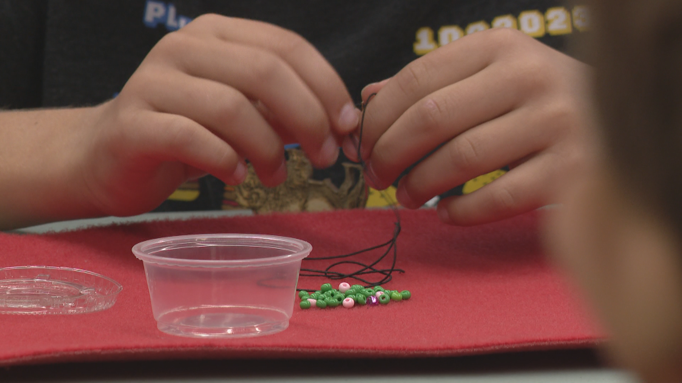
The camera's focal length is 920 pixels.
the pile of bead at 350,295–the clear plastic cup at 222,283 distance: 5.8 centimeters
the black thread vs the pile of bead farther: the black thread
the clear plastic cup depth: 30.3 centimeters
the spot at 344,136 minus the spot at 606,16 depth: 22.3 centimeters
